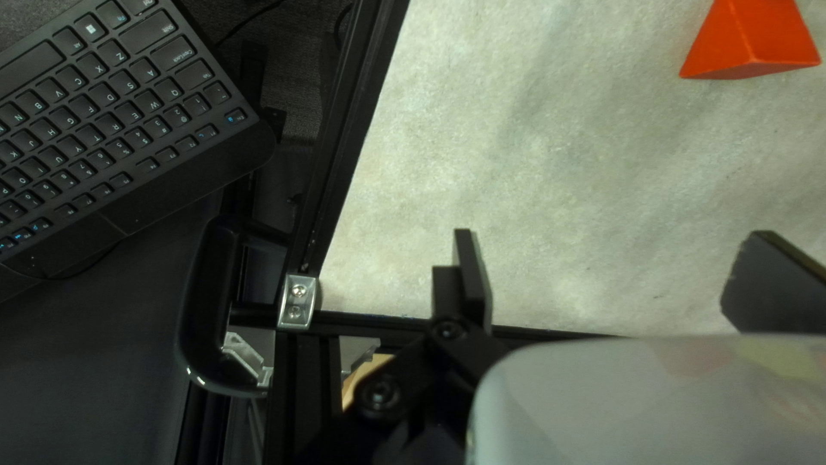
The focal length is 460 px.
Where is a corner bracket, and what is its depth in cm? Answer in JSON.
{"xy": [297, 301], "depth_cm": 28.3}
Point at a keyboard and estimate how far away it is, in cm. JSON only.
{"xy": [112, 128], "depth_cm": 36.0}
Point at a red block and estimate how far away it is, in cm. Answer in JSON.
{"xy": [749, 38], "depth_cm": 20.2}
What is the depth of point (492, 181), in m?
0.263
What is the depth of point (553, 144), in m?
0.254
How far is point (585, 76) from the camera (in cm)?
23.0
